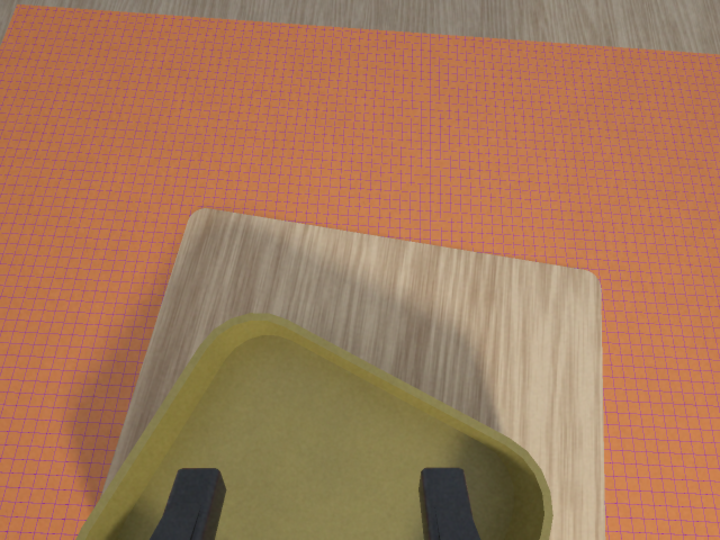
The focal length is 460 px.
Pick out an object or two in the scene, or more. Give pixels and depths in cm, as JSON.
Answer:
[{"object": "bin", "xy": [314, 448], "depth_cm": 39.4}]

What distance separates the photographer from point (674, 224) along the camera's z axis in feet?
1.592

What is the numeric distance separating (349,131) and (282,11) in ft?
3.929

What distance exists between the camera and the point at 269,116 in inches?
20.07

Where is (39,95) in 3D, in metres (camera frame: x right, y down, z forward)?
(-0.354, -0.194, 0.507)

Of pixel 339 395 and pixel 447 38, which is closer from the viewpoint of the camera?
pixel 339 395

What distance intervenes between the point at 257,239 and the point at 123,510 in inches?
10.00

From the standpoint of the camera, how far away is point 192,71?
52.6cm

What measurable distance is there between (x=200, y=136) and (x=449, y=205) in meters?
0.278

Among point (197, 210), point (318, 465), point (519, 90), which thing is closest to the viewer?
point (318, 465)

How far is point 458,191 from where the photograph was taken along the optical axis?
1.600 feet

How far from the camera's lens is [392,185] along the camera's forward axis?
487 millimetres

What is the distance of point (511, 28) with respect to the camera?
1.484 meters

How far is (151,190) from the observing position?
0.474 m

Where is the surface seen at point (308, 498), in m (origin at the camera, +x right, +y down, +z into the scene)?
(-0.043, 0.190, 0.381)

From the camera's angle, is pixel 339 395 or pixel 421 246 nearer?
pixel 339 395

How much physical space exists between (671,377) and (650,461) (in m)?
0.081

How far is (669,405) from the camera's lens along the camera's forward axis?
1.386 ft
